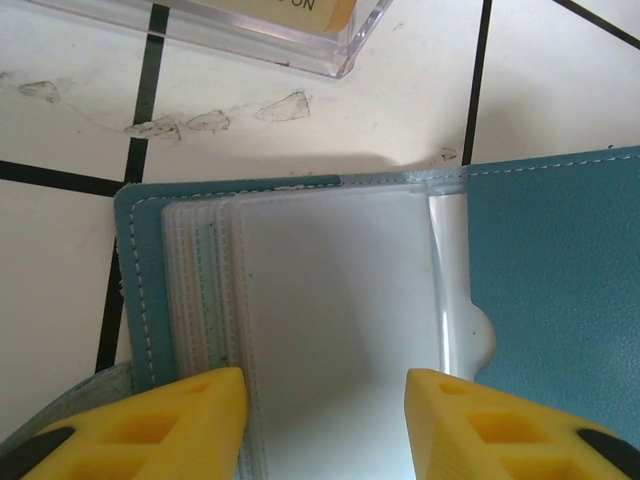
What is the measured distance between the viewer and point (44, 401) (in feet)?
0.29

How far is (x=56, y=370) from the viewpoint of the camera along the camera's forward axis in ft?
0.29

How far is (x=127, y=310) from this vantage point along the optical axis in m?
0.09

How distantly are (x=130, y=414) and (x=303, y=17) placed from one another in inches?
3.72

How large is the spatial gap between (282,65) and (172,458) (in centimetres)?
9.4

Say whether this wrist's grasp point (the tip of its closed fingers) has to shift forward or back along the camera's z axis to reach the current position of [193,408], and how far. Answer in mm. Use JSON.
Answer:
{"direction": "back", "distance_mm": 22}

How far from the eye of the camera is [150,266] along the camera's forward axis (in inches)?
3.58

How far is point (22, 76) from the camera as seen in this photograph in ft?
0.27

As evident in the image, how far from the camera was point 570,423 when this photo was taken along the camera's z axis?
0.07 m

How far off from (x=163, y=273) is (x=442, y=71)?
0.10m

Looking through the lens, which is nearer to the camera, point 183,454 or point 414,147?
point 183,454

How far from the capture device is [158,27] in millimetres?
93

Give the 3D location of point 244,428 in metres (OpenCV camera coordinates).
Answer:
(-0.017, 0.044, 0.093)

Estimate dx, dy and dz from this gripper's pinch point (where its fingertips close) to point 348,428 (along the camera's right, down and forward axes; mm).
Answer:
(7, 15, 11)

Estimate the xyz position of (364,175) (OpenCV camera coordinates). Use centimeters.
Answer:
(1.4, -2.0, 11.7)

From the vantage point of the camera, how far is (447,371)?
0.12 m

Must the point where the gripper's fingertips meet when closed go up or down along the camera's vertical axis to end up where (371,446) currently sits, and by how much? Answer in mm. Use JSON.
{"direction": "down", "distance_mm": 22}

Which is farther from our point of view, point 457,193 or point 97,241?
point 457,193

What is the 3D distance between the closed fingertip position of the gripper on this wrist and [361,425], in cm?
2.2

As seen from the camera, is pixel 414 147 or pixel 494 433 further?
pixel 414 147

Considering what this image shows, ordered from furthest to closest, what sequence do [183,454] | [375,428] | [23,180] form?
[375,428]
[23,180]
[183,454]

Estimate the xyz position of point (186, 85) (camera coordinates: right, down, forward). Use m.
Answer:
(-0.032, -0.039, 0.097)

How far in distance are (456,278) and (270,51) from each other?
8.3 cm

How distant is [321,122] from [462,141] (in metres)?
0.05

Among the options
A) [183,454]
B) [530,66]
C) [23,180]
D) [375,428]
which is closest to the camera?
[183,454]

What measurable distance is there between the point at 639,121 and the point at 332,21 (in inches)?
6.09

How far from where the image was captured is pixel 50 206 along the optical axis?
0.09m
